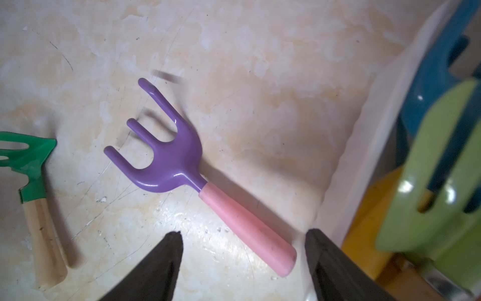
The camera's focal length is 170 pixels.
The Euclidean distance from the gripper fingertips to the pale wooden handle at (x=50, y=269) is 224 mm.
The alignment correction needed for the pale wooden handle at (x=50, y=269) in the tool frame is 199 mm left and 95 mm down.
